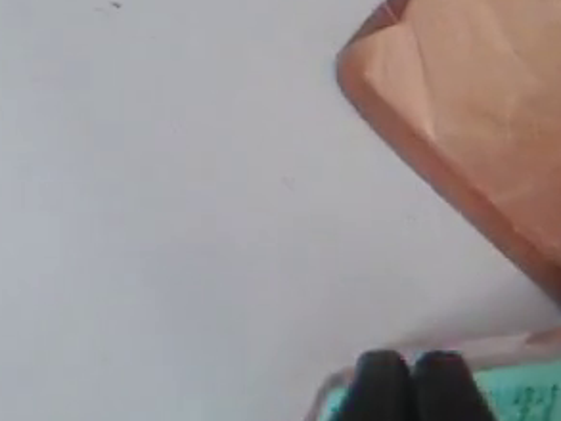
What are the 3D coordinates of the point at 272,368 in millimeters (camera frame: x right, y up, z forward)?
(-2, -39, 240)

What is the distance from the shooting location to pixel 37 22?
0.24 metres

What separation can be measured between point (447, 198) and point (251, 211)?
2.33 inches

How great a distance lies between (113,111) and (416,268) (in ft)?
0.30

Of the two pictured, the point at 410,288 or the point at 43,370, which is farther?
the point at 410,288

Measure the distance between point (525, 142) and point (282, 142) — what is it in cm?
6.5

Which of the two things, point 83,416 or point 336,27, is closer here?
point 83,416

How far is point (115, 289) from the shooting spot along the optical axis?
0.756 ft

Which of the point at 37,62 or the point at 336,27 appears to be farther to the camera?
the point at 336,27

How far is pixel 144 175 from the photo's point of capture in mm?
239

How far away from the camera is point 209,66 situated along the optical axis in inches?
9.91

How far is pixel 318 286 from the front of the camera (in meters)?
0.25

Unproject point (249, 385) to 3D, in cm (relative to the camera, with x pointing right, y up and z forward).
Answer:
(-0.7, -4.3, 23.7)

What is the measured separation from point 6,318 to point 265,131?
79 mm

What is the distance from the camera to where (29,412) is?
21.8 cm

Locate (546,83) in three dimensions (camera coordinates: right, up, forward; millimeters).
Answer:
(63, 30, 219)

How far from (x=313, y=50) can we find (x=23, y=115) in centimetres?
7.9

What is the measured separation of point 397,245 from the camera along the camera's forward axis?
260mm

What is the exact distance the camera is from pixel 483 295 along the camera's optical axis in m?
0.27

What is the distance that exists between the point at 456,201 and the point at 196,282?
0.261ft

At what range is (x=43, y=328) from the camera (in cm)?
22.3
